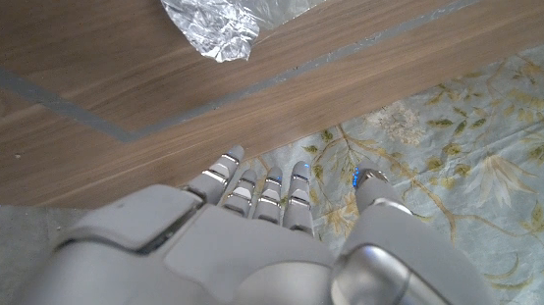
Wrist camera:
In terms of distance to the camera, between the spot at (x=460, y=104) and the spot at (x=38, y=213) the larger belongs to the spot at (x=460, y=104).
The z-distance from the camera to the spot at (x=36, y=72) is 17.8 cm.
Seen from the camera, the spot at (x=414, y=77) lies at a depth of 42.5 cm.
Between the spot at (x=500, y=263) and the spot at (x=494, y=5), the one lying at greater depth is the spot at (x=500, y=263).
